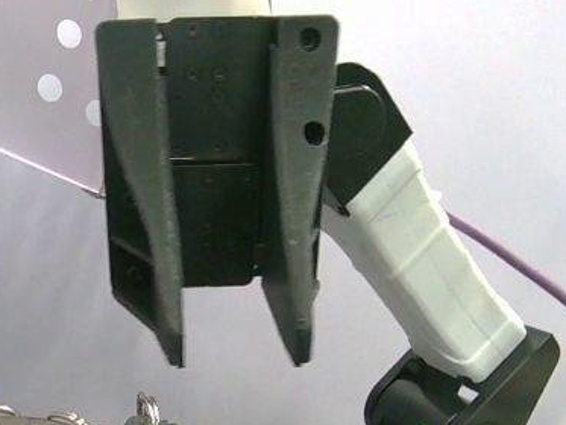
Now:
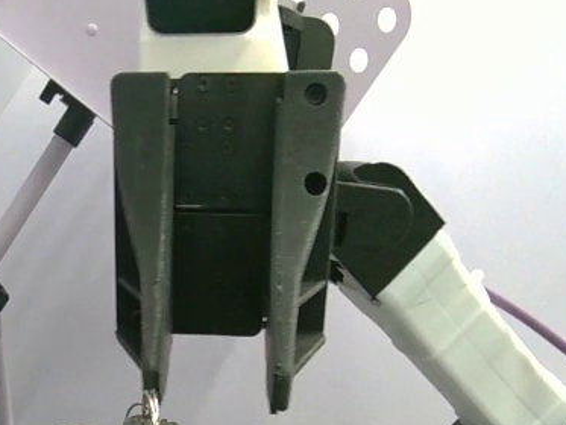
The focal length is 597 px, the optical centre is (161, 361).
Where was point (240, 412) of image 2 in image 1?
[172, 370]
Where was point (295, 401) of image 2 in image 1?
[222, 347]
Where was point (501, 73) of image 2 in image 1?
out of view
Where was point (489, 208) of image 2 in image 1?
hidden
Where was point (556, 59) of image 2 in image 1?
out of view
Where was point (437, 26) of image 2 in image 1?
out of view
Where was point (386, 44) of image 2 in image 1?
out of view
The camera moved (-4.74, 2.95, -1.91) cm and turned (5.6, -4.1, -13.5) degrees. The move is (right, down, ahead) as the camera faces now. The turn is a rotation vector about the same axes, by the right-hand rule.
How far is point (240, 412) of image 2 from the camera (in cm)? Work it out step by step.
Match in image 1: (172, 370)
Lens distortion: small
With the camera's turn undone = (172, 370) rotated by (-5.6, 4.1, 13.5) degrees = (205, 436)
Shift in x = 205 - 240 = -35 px
Pixels from centre = 205 - 161 = 44 px
Depth = (focal length · move right - pixels from centre · move ahead) / shift = (597 · (-4.74) - 44 · (-1.91)) / (-35) = (-2829.78 - (-84.04)) / (-35) = -2745.74 / (-35) = 78.4 cm
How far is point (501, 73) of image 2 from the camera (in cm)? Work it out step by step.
Match in image 1: out of view, so can't triangulate
Depth by eye ≈ 70.9 cm
